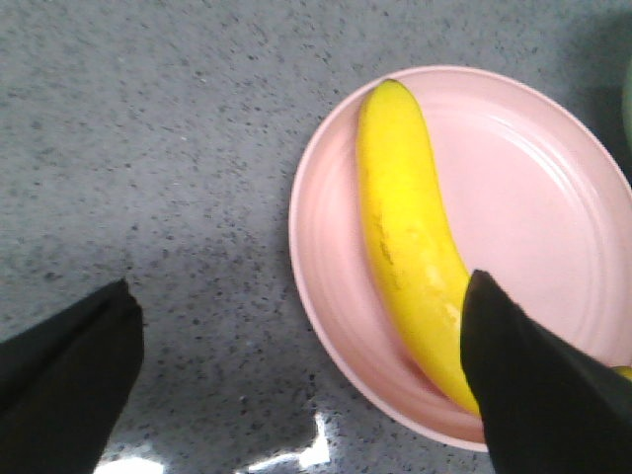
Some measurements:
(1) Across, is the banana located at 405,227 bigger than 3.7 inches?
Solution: no
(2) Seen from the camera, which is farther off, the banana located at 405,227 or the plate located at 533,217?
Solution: the plate
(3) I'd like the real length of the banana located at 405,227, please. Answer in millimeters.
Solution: 151 millimeters
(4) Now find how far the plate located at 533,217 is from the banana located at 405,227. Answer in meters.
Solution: 0.102 meters
